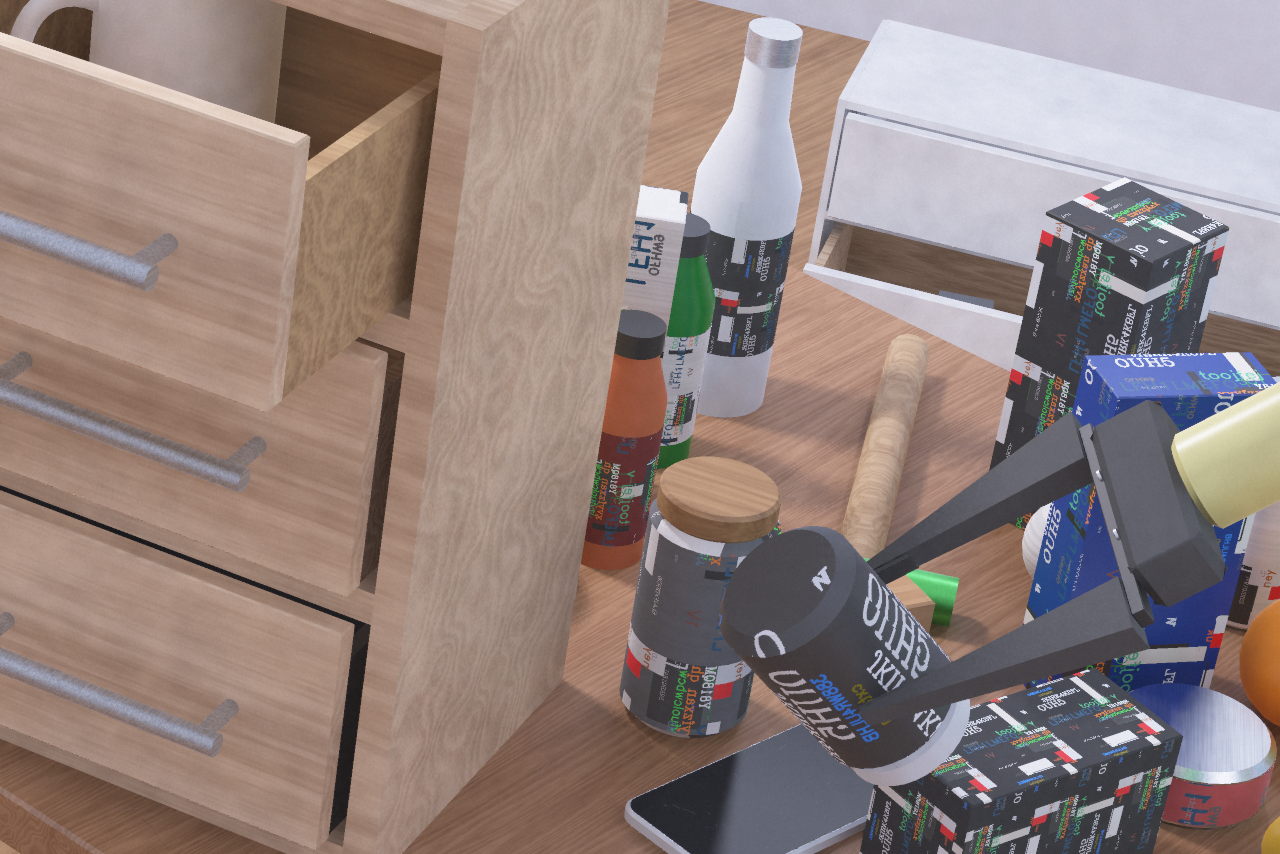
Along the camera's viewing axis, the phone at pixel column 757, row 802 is 5.8 ft out.
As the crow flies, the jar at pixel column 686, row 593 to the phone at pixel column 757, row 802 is 0.3 ft.
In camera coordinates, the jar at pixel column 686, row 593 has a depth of 5.8 ft.
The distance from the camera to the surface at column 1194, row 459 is 4.7 ft.
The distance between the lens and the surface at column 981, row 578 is 6.5 ft.
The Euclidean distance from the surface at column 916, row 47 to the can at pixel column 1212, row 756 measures 4.7 ft.
